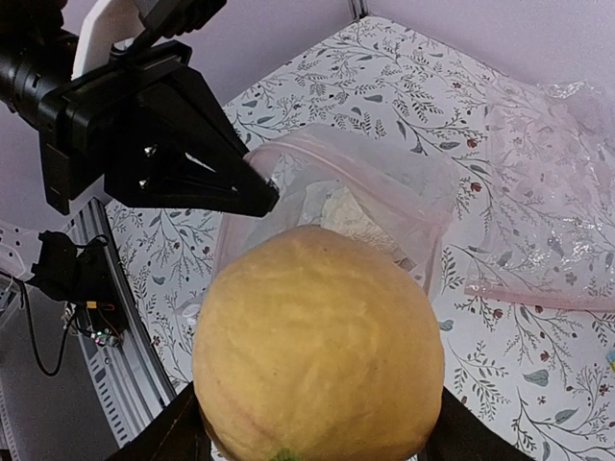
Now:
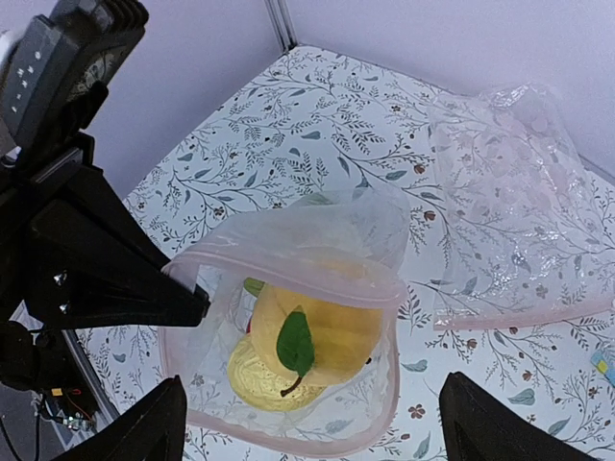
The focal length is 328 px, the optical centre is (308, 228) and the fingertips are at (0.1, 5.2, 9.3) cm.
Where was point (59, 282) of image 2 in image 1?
[148, 154]
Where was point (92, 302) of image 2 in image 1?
[169, 183]
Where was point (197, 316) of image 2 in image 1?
[265, 206]
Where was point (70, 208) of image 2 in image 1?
[172, 91]
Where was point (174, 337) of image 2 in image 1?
[234, 233]
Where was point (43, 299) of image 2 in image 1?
[126, 171]
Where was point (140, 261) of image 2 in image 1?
[227, 146]
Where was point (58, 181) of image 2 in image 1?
[161, 72]
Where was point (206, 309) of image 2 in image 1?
[274, 201]
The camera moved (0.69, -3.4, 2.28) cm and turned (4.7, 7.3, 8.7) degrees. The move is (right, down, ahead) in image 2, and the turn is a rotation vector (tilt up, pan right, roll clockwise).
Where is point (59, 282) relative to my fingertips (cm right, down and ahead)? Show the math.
In image 1: (148, 154)
Lens distortion: too large to triangulate
Depth: about 10.6 cm
Right of the camera: about -10.2 cm
Down from the camera: about 2.2 cm
Offset = (right, down, depth) - fingertips = (-10.2, 2.2, 10.6) - (0.1, 5.2, 9.3) = (-10.3, -3.0, 1.3) cm
Between the fingers? no
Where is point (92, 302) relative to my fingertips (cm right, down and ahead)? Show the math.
In image 1: (169, 183)
Lens distortion: too large to triangulate
Depth: about 12.5 cm
Right of the camera: about -9.9 cm
Down from the camera: about 3.3 cm
Offset = (right, down, depth) - fingertips = (-9.9, 3.3, 12.5) - (0.1, 5.2, 9.3) = (-10.0, -1.9, 3.2) cm
Between the fingers? no
